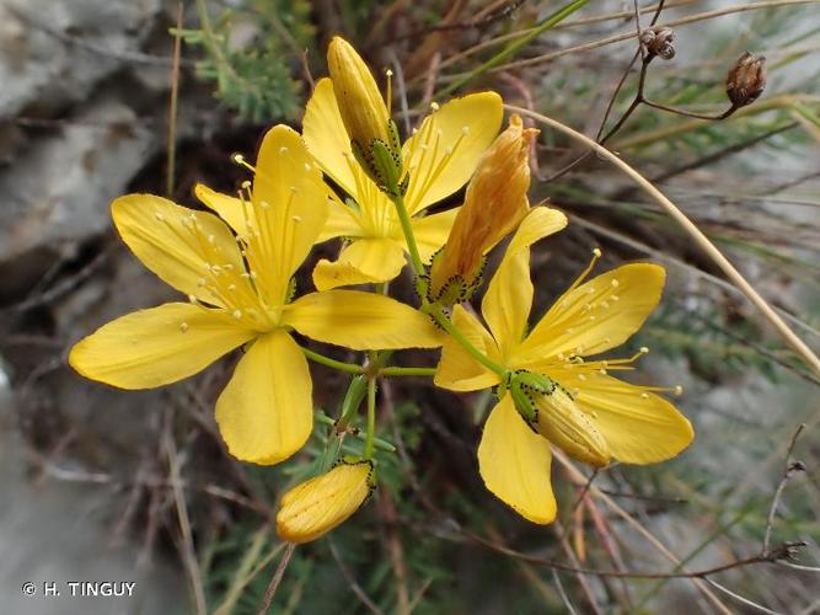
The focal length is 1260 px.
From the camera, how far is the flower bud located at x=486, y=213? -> 12.1 cm
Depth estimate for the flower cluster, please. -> 13.5 cm
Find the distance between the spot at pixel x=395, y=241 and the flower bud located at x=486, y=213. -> 1.8 cm
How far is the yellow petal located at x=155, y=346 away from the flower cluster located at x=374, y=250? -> 2.5 cm
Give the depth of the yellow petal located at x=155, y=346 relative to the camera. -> 13.1 cm
